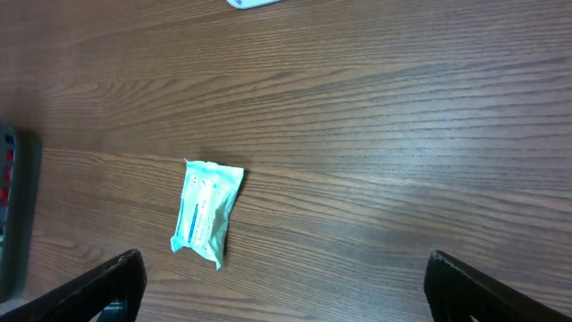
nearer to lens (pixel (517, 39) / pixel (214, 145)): pixel (517, 39)
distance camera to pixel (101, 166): 19.3 inches
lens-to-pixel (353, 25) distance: 13.0 inches
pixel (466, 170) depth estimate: 10.8 inches
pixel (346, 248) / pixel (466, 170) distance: 5.6 inches
